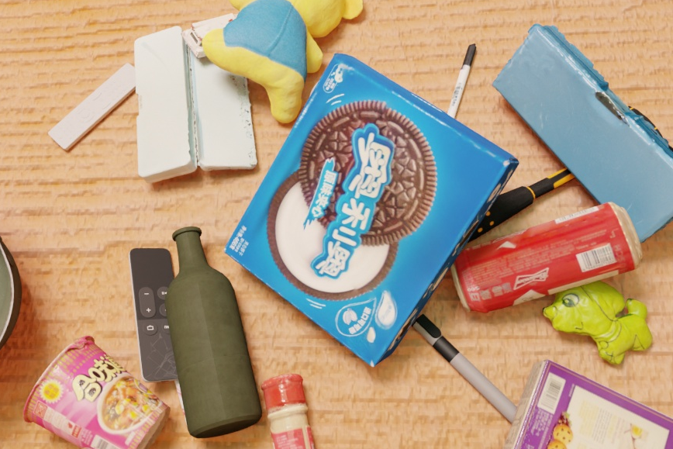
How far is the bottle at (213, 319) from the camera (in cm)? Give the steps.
Endpoints: (187, 226), (228, 433)
Actual size ~ 21.1 cm
Size in the image = sqrt((228 - 187)**2 + (433 - 226)**2) = 211 px
Focal length ~ 710 px
Distance = focal length * actual size / size in the image = 710 * 21.1 / 211 = 71.0 cm
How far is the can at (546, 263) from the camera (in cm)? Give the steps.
Endpoints: (456, 290), (636, 231)
Actual size ~ 18.2 cm
Size in the image = sqrt((636 - 456)**2 + (290 - 231)**2) = 189 px
Distance = focal length * actual size / size in the image = 710 * 18.2 / 189 = 68.4 cm
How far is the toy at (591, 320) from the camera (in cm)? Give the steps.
Endpoints: (556, 293), (646, 349)
Actual size ~ 10.3 cm
Size in the image = sqrt((646 - 556)**2 + (349 - 293)**2) = 106 px
Distance = focal length * actual size / size in the image = 710 * 10.3 / 106 = 69.0 cm
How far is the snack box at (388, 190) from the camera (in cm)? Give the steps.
Endpoints: (430, 103), (295, 309)
Actual size ~ 23.9 cm
Size in the image = sqrt((430 - 295)**2 + (309 - 103)**2) = 246 px
Distance = focal length * actual size / size in the image = 710 * 23.9 / 246 = 69.0 cm
